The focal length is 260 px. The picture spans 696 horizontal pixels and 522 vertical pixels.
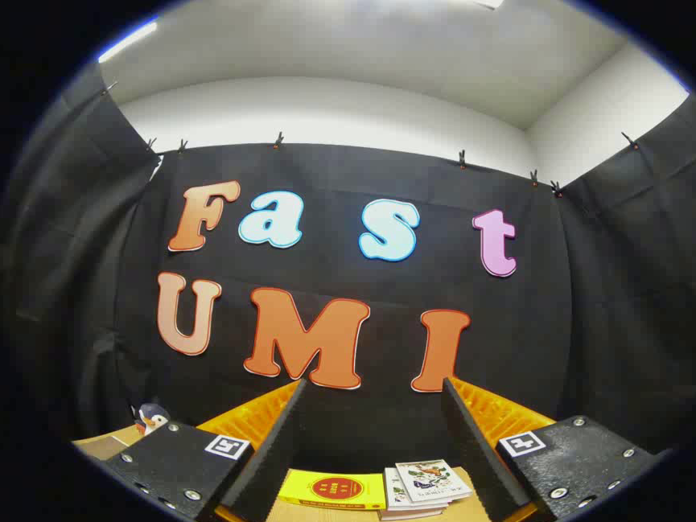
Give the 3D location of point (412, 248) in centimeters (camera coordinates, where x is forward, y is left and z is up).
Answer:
(84.8, -21.0, 4.7)

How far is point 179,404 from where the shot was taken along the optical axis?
2.313 ft

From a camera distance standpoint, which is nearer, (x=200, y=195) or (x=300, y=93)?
(x=200, y=195)

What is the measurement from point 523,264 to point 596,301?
360 mm

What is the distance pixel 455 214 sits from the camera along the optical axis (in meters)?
0.896

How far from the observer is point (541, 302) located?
2.473 feet

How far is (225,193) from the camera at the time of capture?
3.347 feet

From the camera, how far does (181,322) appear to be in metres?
0.815

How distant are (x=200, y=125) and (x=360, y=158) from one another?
1.378 metres

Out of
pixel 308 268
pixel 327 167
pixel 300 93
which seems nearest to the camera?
pixel 308 268

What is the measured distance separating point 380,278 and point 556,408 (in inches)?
35.01

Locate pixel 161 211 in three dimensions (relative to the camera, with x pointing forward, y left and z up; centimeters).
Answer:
(104.0, 92.5, 28.9)

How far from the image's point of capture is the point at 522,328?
722 mm

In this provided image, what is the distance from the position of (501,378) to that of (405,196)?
0.808 meters

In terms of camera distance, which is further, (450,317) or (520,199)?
(520,199)

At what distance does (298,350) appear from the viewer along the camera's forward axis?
2.443 ft

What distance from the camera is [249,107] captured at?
4.939 ft
